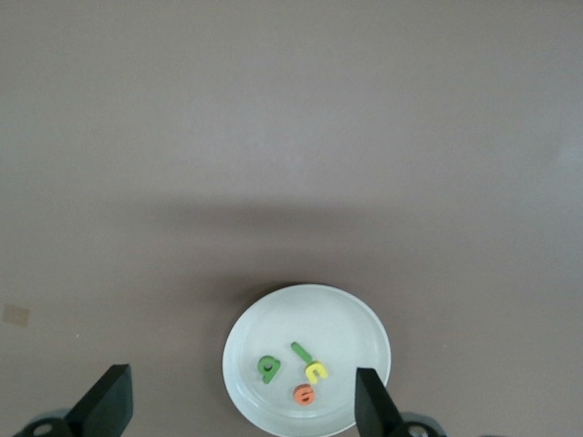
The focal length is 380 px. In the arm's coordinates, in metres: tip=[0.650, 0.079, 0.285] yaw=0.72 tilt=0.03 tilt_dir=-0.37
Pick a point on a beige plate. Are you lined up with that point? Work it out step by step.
Beige plate: at (333, 312)
Where the gripper would land: (257, 253)
Offset right in the image ~ 0.091 m
Offset up in the image ~ -0.073 m
Image right, in the arm's axes = (cos(yaw), sin(yaw)) = (cos(0.72), sin(0.72)) = (0.752, 0.659)
Image up, in the arm's axes = (-sin(yaw), cos(yaw)) = (-0.659, 0.752)
Move = offset right * image right + offset up * image up = 0.091 * (0.752, 0.659) + (-0.073) * (-0.659, 0.752) = (0.117, 0.005) m
New position = tip + move = (0.650, 0.079) + (0.117, 0.005) = (0.767, 0.084) m
Length of the move = sqrt(0.117**2 + 0.005**2) = 0.117 m
Lined up (within 0.02 m)? 0.117 >= 0.02, so no
